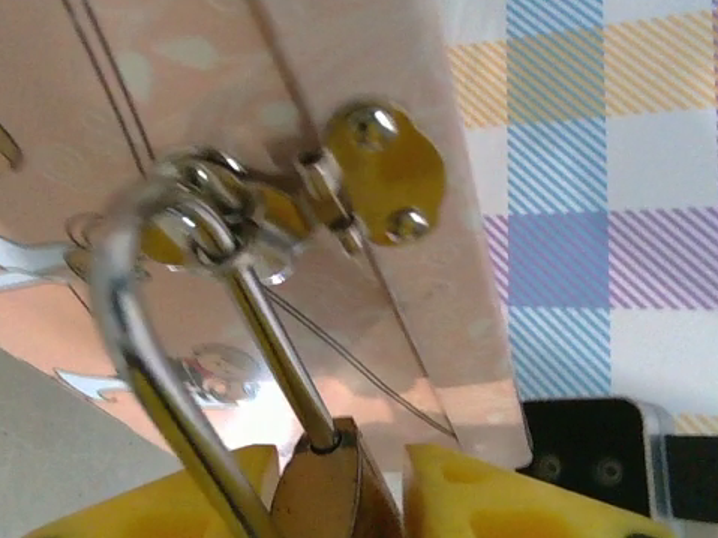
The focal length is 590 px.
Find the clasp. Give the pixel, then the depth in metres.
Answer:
(375,170), 0.070 metres

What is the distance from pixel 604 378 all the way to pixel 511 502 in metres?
0.503

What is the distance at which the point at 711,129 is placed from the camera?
515 mm

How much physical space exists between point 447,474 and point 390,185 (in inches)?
1.56

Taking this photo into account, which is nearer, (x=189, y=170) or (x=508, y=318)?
(x=189, y=170)

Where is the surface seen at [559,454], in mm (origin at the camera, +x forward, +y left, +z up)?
(180, -60, -56)

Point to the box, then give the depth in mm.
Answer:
(242, 15), 56 mm

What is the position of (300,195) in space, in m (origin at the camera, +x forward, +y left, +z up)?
(0.074, 0.007, 0.009)

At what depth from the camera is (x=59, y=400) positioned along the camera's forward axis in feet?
0.532

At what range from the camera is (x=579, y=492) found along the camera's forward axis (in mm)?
174

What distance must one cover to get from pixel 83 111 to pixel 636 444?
0.165 meters

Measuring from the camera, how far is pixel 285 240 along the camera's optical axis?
0.248 feet

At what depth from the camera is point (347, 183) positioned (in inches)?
2.80

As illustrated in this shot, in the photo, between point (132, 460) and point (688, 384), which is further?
point (688, 384)

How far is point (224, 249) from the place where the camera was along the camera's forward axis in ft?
0.228

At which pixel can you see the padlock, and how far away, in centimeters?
(338,501), 7.7 centimeters

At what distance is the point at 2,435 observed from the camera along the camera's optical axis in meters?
0.146

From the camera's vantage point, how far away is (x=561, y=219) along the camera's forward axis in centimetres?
55.3

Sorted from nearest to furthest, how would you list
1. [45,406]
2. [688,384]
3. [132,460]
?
[45,406], [132,460], [688,384]

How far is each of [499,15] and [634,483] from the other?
1.731ft
